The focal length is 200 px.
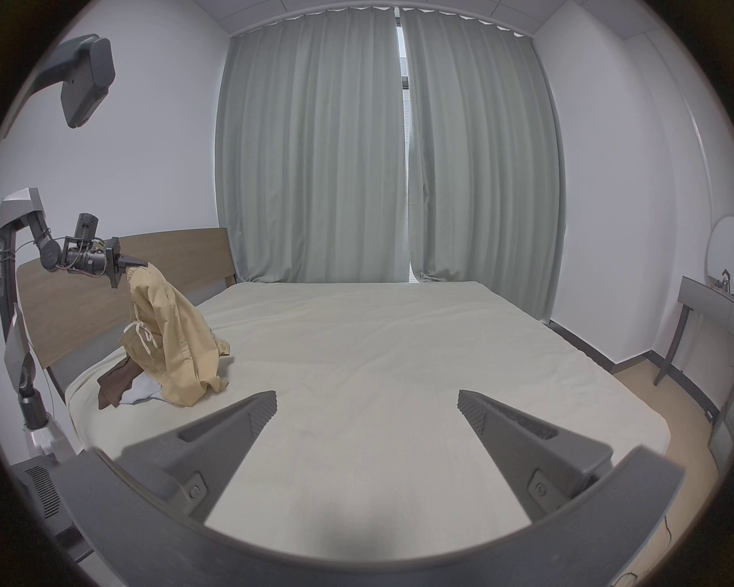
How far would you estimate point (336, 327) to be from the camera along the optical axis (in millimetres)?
789

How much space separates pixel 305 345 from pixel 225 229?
1359 millimetres

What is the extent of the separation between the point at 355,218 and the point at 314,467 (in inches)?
54.04

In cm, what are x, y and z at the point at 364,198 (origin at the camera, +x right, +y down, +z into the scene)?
(-1.7, -66.1, 130.2)

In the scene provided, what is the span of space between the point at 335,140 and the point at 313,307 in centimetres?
116.7

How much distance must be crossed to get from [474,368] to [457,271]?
3.478 feet

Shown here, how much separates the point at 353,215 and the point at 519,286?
1.42 meters

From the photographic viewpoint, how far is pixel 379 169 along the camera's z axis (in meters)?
1.23

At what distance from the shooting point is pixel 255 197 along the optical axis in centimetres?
132.7

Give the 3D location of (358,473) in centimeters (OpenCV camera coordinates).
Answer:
(-1.4, 30.0, 26.1)

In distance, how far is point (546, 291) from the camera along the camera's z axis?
1.34 meters

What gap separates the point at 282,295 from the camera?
120.1cm

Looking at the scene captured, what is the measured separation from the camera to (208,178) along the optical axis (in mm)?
1186

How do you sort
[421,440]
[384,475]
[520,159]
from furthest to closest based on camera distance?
1. [520,159]
2. [421,440]
3. [384,475]

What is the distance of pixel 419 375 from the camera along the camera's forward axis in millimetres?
498

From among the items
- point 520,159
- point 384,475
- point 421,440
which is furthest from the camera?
point 520,159

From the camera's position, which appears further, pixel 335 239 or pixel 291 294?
pixel 335 239

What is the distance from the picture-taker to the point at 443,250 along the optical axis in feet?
4.46

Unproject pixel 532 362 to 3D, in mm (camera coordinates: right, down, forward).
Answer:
(520, 215, 490)

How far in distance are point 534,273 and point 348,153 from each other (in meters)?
1.71

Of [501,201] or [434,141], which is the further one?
[501,201]

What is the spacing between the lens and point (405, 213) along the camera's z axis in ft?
4.34
